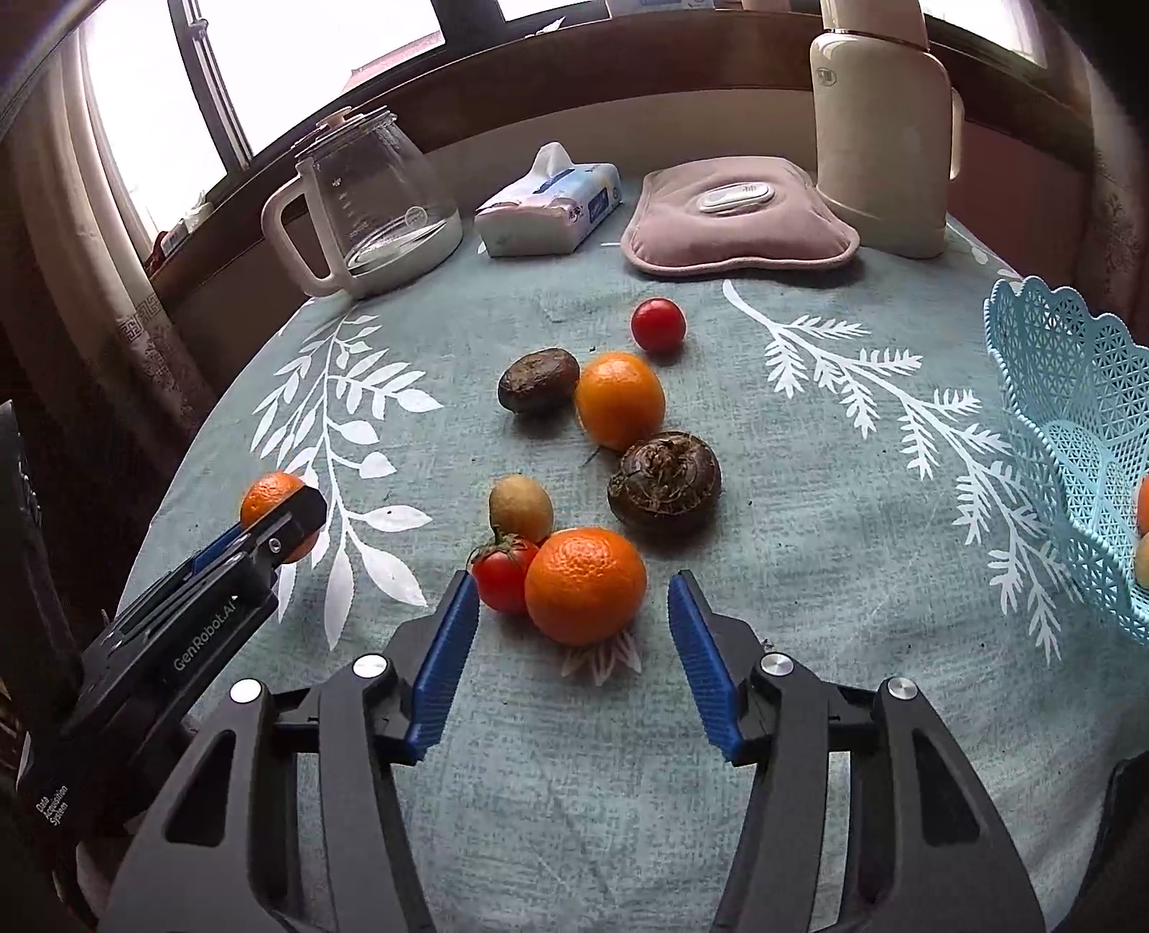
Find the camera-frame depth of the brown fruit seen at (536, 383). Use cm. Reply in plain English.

The brown fruit seen at (536, 383) lies at roughly 20.2 cm from the camera.

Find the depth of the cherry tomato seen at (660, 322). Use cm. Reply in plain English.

The cherry tomato seen at (660, 322) lies at roughly 21.5 cm from the camera.

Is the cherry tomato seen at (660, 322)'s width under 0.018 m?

no

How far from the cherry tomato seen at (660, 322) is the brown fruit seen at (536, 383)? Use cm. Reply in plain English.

The vector from the brown fruit seen at (536, 383) to the cherry tomato seen at (660, 322) has a length of 7.2 cm.

